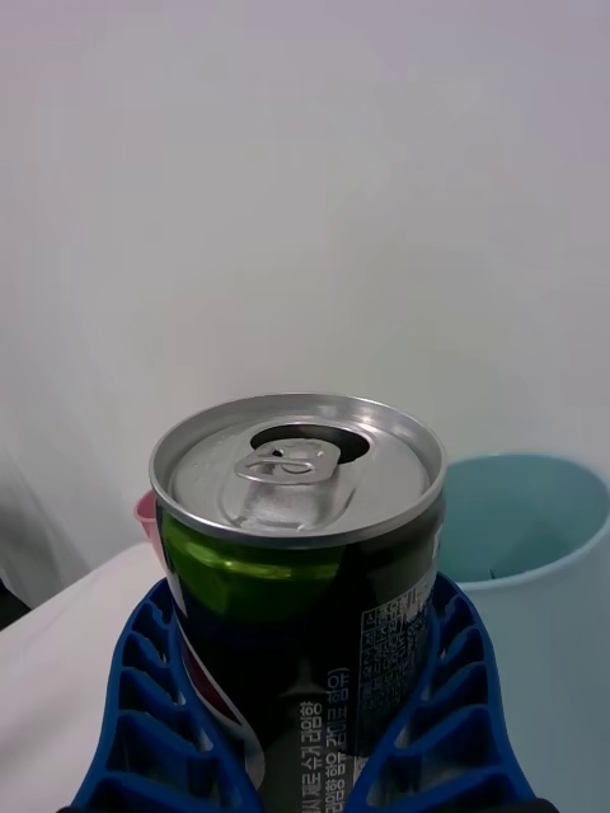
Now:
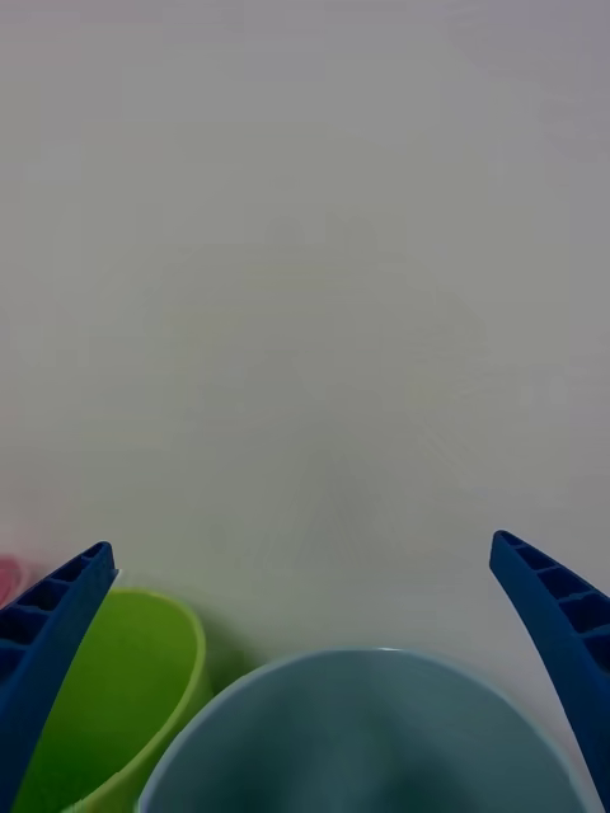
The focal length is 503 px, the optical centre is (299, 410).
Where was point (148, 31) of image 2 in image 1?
[316, 100]
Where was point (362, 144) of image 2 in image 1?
[450, 141]
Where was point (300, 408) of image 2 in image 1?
[432, 309]
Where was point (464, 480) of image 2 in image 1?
[539, 335]
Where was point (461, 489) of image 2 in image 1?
[538, 341]
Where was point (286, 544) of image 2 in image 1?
[433, 402]
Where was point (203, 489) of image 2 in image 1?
[376, 376]
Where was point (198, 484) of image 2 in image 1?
[372, 373]
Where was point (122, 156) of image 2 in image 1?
[307, 176]
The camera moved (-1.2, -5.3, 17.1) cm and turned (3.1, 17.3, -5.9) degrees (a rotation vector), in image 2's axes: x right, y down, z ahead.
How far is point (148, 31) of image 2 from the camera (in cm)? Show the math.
Same point in image 1: (316, 100)
Lens distortion: too large to triangulate
Estimated depth ≈ 23.7 cm
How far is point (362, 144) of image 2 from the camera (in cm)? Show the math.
Same point in image 1: (450, 141)
Lens distortion: small
Corrected for the turn = (450, 141) rotated by (-3.1, -17.3, 5.9) degrees = (316, 195)
Disparity in y = 195 - 144 = 51 px
Pixels from centre = 195 - 410 = -215 px
Depth = (focal length * move down - pixels from centre * move ahead) / disparity = (503 * (-5.3) - (-215) * 17.1) / 51 = (-2665.9 - (-3676.5)) / 51 = 1010.6 / 51 = 19.8 cm
